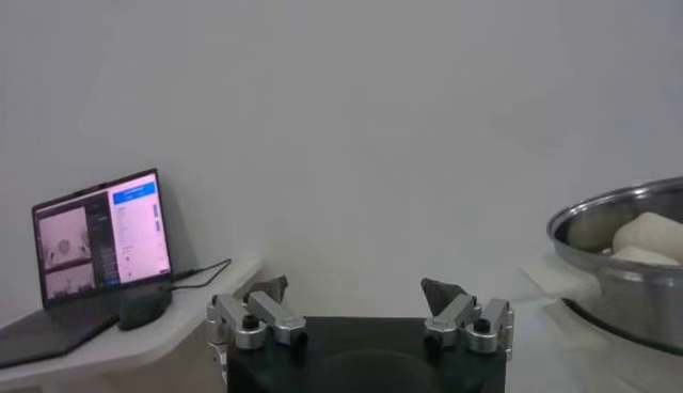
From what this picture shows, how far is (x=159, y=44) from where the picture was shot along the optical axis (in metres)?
0.734

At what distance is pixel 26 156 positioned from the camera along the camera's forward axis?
0.835m

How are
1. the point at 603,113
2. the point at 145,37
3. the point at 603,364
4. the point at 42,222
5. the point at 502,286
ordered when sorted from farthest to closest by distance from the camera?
the point at 42,222, the point at 145,37, the point at 502,286, the point at 603,113, the point at 603,364

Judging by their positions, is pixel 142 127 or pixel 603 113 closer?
pixel 603 113

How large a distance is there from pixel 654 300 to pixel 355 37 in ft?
1.927

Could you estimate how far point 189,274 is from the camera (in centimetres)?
76.3

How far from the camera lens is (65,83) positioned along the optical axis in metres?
0.787

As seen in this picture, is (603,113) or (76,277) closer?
(603,113)

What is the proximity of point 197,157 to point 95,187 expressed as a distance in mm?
257

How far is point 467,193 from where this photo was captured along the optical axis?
0.666m

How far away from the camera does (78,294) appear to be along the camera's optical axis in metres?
0.779

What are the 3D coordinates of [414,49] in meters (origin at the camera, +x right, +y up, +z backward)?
(0.132, 0.273, -0.645)

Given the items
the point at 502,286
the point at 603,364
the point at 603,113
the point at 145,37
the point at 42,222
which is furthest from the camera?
the point at 42,222

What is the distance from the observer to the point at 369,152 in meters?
0.689

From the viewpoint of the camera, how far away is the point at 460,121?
64.8 cm

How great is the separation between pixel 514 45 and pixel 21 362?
0.932 m

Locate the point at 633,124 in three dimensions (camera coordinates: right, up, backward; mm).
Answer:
(495, 125, -592)

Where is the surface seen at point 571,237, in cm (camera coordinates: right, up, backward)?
(29.2, -5.0, -44.6)

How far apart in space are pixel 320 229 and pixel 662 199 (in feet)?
1.776

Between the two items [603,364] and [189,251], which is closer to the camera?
[603,364]

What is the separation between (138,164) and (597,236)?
0.871 meters

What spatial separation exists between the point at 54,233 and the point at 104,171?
0.185 meters

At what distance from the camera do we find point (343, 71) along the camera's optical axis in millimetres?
675
